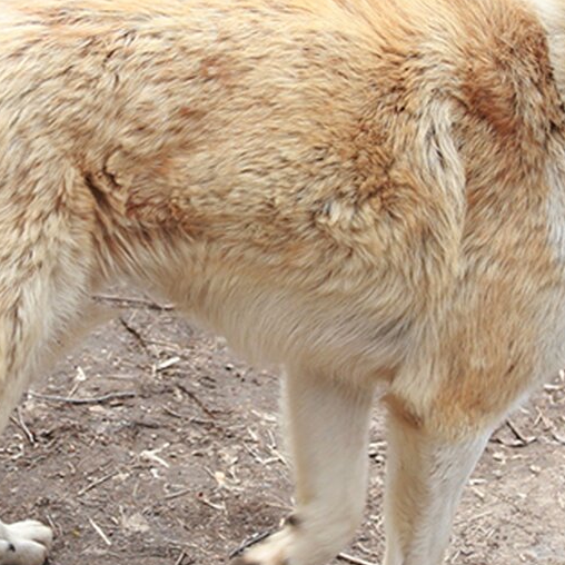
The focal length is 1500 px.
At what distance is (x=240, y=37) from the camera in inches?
135

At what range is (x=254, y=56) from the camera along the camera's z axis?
11.1 ft

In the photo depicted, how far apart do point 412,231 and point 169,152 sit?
600 millimetres

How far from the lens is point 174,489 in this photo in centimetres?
449

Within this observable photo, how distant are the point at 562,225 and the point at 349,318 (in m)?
0.56

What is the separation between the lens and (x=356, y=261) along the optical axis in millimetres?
3432

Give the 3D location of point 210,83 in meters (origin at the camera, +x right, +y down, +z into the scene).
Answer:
(-0.16, -0.44, 3.33)

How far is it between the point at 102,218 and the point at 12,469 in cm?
152

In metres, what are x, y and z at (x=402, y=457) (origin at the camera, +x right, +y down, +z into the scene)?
(0.29, 0.43, 3.71)

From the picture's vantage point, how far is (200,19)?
3414 millimetres

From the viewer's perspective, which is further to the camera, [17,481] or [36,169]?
[17,481]

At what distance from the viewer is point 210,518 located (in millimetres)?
4411

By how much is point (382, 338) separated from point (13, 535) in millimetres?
1235

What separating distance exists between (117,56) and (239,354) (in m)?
0.85

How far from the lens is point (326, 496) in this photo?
368 cm

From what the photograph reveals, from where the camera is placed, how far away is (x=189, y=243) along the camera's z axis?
10.9 ft

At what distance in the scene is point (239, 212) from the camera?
3.31 m

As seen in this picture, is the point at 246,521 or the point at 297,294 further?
the point at 246,521

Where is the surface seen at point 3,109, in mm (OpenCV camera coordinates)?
(-595, -369, 3170)

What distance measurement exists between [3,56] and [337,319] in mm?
978

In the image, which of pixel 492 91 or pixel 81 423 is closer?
pixel 492 91
